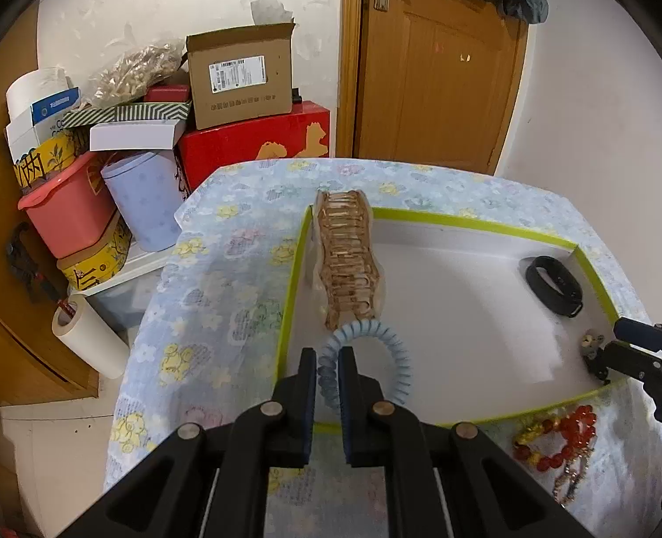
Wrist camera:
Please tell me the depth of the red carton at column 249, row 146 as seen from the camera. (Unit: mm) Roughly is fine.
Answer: 619
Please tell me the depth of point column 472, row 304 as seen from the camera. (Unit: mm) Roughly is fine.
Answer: 179
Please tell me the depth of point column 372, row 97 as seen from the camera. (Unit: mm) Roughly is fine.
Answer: 760
